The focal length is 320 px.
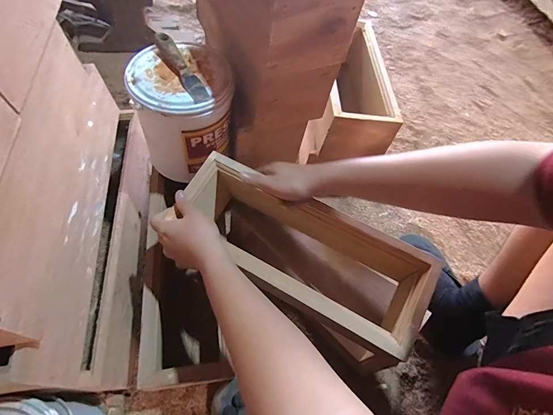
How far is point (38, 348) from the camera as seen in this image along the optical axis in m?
0.40

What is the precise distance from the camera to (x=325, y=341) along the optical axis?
66.4 centimetres

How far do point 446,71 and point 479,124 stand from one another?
25.9 centimetres

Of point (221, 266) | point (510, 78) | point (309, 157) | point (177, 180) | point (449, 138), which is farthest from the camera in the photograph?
point (510, 78)

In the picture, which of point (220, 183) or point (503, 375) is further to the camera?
point (220, 183)

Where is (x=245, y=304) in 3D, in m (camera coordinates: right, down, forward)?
(-0.035, 0.108, 0.358)

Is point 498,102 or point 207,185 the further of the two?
point 498,102

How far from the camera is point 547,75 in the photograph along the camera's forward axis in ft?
3.59

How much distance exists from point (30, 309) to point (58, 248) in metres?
0.11

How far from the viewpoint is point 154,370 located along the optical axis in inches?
19.61

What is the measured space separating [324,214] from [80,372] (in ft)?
1.44

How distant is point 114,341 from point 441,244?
0.74 m

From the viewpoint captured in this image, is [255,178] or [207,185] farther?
[207,185]

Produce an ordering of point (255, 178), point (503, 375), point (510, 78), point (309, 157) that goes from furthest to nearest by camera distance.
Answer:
1. point (510, 78)
2. point (309, 157)
3. point (255, 178)
4. point (503, 375)

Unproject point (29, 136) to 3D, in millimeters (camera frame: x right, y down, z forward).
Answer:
(-322, -93, 417)

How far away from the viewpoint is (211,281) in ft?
1.29

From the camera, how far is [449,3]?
1.37m

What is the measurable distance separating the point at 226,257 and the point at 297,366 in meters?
0.18

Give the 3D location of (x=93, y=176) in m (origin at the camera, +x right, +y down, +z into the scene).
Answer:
(-0.340, -0.057, 0.592)

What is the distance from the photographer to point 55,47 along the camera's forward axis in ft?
1.70

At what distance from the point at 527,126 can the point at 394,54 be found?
0.51 m

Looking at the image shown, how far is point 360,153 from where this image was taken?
0.72 metres

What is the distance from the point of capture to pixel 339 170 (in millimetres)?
437
